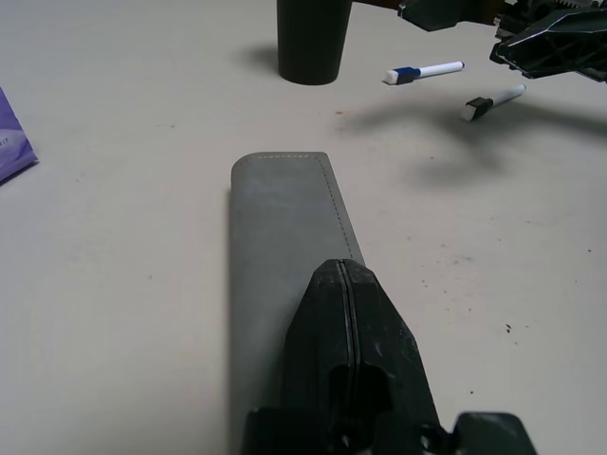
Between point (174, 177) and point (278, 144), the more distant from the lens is point (278, 144).
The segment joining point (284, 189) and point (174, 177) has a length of 9.1 cm.
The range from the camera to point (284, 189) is 17.6 cm.
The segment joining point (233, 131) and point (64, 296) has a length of 16.3 cm.
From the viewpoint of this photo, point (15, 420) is 12.6 cm away.
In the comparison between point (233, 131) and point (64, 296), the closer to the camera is point (64, 296).
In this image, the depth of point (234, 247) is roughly 15.6 cm.
